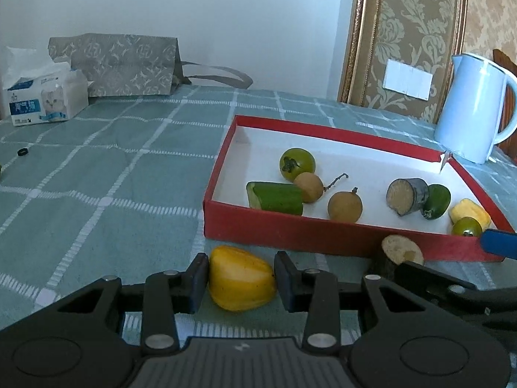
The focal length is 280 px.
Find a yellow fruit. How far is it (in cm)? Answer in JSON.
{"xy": [240, 278], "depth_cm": 13.2}
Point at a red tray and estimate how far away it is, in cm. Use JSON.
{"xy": [281, 234], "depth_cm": 18.7}
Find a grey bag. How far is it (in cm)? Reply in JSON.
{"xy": [122, 66], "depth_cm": 46.4}
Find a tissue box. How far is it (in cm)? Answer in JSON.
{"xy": [44, 101], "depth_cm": 35.0}
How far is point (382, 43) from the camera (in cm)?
61.6
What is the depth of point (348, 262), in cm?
19.0
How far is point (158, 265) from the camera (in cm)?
17.3
